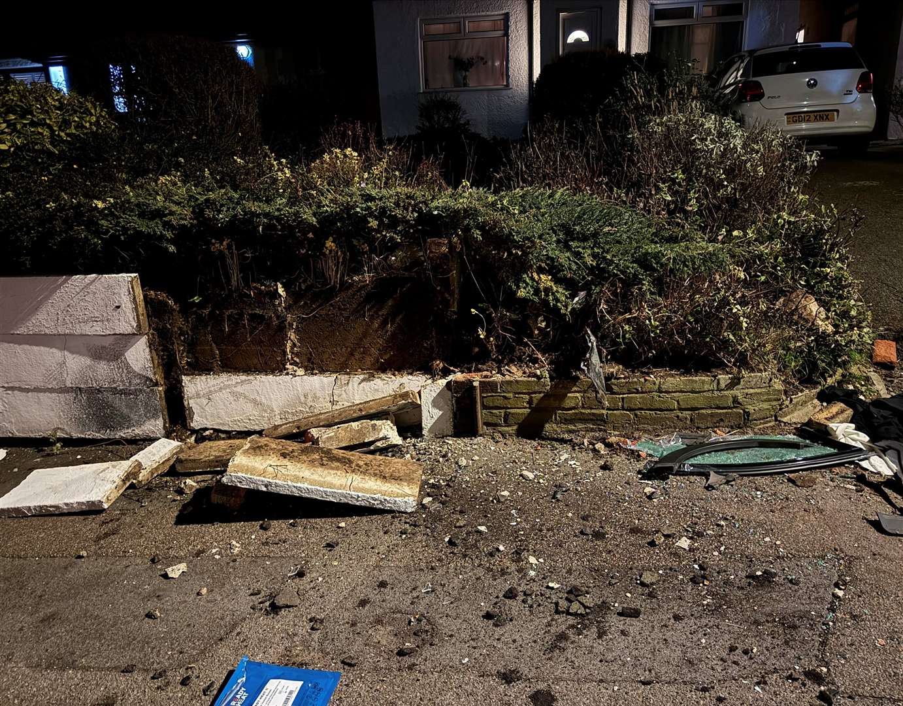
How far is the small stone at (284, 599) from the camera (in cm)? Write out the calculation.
Edges: (269, 603), (299, 599)
True span ≈ 14.3 cm
Span in pixels = √((299 - 269)² + (603 - 599)²) = 30 px
Focal length ≈ 670 px
Depth = focal length × true span / span in pixels = 670 × 14.3 / 30 = 319.4 cm
